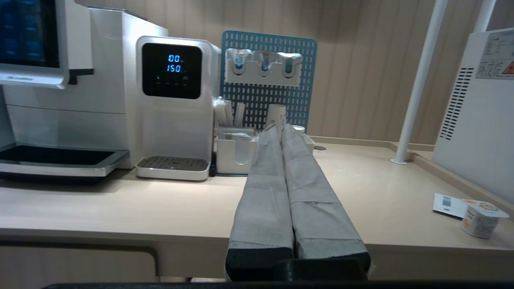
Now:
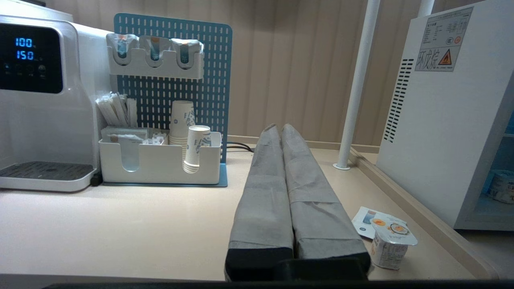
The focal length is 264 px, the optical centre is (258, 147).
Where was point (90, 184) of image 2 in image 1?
[209, 174]
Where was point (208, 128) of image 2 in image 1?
[302, 128]
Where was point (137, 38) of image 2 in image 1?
[252, 53]
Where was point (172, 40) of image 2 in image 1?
[278, 54]
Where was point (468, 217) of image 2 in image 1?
out of view
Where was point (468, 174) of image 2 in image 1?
out of view
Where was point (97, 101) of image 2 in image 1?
[214, 105]
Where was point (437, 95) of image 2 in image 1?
[501, 99]
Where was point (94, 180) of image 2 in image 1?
[211, 171]
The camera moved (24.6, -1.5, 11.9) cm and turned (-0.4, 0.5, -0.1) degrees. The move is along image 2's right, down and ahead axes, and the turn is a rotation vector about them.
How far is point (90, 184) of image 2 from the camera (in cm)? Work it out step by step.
In image 1: (209, 174)
Lens distortion: small
Corrected for the turn = (209, 174) rotated by (0.4, -0.5, 0.1) degrees = (207, 172)
Disparity in x = 207 - 90 = 117 px
Pixels from centre = 207 - 258 = -51 px
Depth = (focal length × move right - pixels from centre × move ahead) / disparity = (264 × 24.6 - (-51) × 11.9) / 117 = (6494.4 - (-606.9)) / 117 = 7101.3 / 117 = 60.7 cm
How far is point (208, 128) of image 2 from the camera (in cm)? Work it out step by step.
In image 1: (302, 128)
Lens distortion: small
Corrected for the turn = (302, 128) rotated by (0.4, -0.5, 0.1) degrees = (300, 126)
Disparity in x = 300 - 208 = 92 px
Pixels from centre = 300 - 258 = 42 px
Depth = (focal length × move right - pixels from centre × move ahead) / disparity = (264 × 24.6 - 42 × 11.9) / 92 = (6494.4 - 499.8) / 92 = 5994.6 / 92 = 65.2 cm
